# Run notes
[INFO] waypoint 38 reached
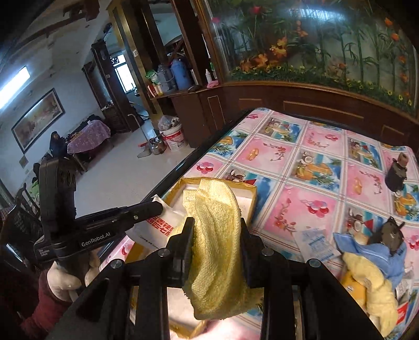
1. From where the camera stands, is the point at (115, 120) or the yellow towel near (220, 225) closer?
The yellow towel near (220, 225) is nearer the lens.
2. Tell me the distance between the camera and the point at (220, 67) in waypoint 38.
The point at (220, 67) in waypoint 38 sits about 1.2 m away.
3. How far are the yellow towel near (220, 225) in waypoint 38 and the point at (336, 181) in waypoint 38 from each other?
That's roughly 0.3 m.
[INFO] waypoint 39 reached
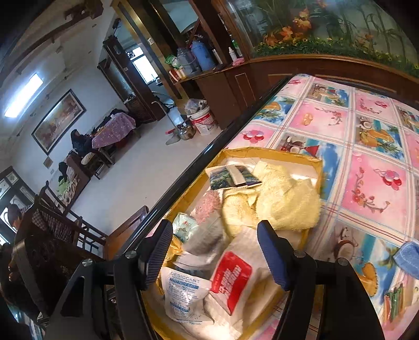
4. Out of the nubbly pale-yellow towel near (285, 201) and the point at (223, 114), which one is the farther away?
I think the point at (223, 114).
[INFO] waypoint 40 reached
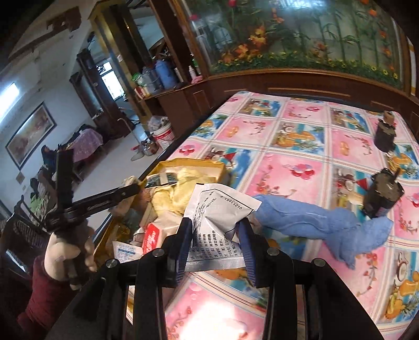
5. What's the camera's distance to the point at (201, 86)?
Depth: 1.3 m.
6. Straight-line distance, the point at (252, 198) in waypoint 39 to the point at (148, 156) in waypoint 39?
Approximately 2.5 m.
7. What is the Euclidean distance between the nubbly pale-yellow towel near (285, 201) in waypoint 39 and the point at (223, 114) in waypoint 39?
That's roughly 1.7 m.
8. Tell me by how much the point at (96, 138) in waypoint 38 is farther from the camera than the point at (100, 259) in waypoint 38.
By about 2.4 m.
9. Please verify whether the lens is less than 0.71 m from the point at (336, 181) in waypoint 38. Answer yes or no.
yes
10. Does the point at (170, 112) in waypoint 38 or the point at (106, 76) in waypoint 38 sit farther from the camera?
The point at (106, 76) in waypoint 38.
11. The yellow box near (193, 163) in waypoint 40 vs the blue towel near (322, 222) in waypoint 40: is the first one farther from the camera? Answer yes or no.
yes
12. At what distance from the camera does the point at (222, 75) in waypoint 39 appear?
I'd estimate 1.2 m.
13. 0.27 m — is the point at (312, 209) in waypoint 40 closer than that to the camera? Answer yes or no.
yes
